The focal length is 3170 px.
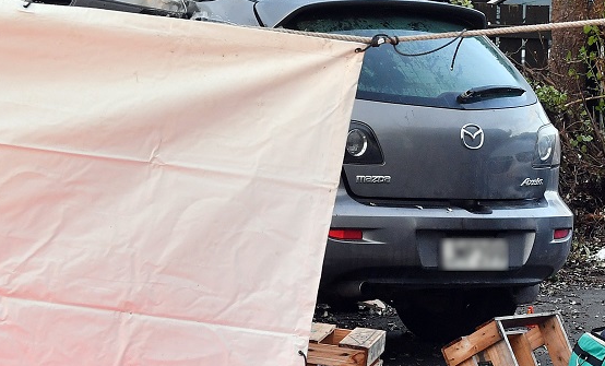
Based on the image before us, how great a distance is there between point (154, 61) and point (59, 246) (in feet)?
2.24

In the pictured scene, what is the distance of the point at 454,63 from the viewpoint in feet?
48.2

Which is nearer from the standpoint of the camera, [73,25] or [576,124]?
[73,25]

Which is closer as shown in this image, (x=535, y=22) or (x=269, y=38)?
(x=269, y=38)

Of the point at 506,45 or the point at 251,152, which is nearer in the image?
the point at 251,152

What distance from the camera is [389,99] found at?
14043 millimetres

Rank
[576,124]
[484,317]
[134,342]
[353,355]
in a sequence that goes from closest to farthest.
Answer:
[134,342], [353,355], [484,317], [576,124]

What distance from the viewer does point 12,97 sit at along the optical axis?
33.5ft

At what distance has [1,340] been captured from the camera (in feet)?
32.8

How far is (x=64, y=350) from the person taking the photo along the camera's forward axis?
10.0 meters

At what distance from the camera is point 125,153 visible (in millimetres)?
10179

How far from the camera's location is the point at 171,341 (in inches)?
397

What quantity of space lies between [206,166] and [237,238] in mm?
255

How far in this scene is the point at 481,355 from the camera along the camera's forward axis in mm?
14327

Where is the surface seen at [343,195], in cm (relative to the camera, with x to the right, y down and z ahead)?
(18, 5, 1380)

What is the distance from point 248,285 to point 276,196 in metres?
0.32

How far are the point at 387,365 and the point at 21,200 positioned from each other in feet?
18.3

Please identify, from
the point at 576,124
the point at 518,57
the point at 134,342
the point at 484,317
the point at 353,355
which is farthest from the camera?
the point at 518,57

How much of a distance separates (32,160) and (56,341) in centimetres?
59

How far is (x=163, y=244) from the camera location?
33.2 ft

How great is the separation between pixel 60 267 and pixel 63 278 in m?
0.04

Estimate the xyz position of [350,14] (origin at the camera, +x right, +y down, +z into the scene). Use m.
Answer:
(0.22, -0.77, 14.42)

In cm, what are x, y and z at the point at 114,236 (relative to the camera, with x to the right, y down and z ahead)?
(-60, 17, 1011)
